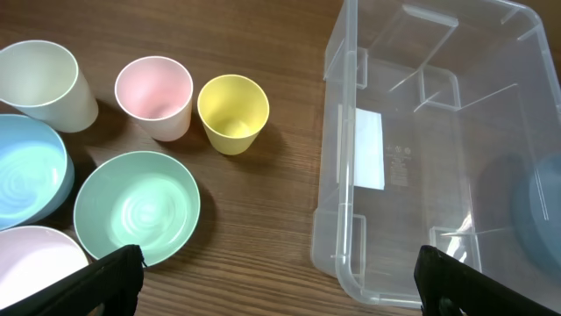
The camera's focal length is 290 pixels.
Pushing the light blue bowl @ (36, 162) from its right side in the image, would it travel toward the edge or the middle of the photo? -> The edge.
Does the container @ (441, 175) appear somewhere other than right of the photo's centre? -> No.
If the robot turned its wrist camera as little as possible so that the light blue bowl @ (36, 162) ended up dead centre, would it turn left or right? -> Left.
